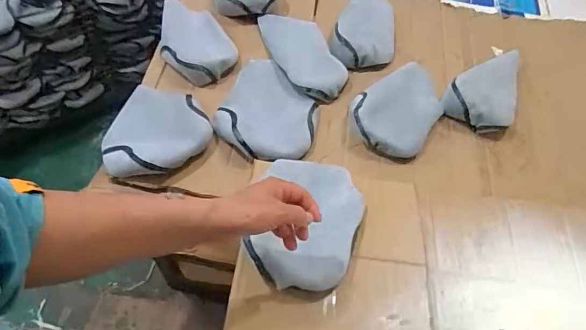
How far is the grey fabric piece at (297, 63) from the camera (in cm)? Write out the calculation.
Edge pixels: (270, 14), (330, 102)
Physical span: about 24.7 cm
Span in the image = sqrt((330 - 270)^2 + (102 - 14)^2) = 107 px
Focal length: about 420 px
Distance = focal length * physical span / span in the image = 420 * 24.7 / 107 = 97.0 cm
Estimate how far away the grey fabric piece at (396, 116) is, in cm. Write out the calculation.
Edge pixels: (352, 132), (432, 84)
Physical span: about 20.6 cm
Span in the image = sqrt((432 - 352)^2 + (132 - 84)^2) = 93 px
Distance = focal length * physical span / span in the image = 420 * 20.6 / 93 = 93.0 cm
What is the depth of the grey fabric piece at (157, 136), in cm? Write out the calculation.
Edge pixels: (104, 134), (213, 134)
Physical span: about 21.7 cm
Span in the image = 213 - 104 = 109 px
Distance = focal length * physical span / span in the image = 420 * 21.7 / 109 = 83.6 cm
